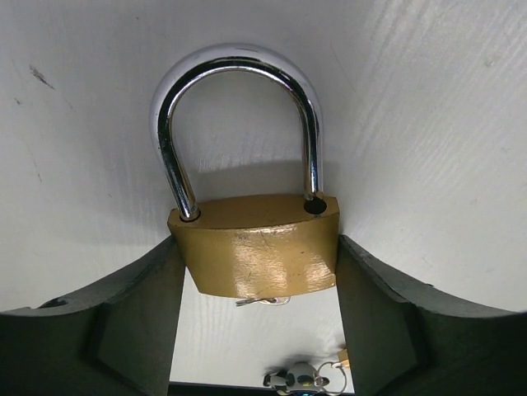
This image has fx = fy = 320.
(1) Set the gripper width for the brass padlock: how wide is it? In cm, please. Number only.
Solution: 5.3
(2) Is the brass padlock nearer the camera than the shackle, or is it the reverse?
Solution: shackle
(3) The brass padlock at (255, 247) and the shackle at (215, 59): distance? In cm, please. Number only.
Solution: 6.6
